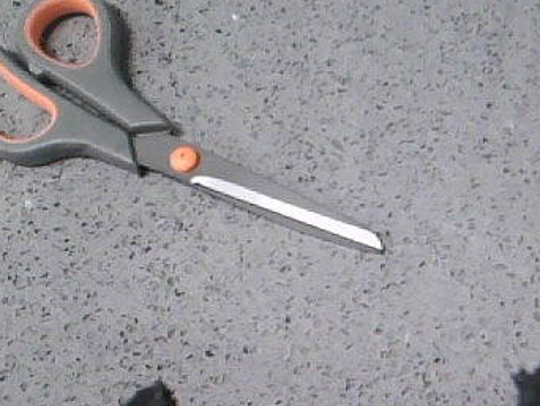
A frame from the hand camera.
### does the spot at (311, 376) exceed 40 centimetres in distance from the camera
no

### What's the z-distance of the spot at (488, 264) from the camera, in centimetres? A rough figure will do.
I'd say 25 centimetres.

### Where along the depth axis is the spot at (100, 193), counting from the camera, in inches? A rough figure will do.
I'd estimate 12 inches.

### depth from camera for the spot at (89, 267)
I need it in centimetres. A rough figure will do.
About 28 centimetres.

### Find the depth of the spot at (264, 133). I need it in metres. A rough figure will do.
Around 0.30 metres.

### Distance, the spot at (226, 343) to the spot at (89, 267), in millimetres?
Somewhere around 61 millimetres.

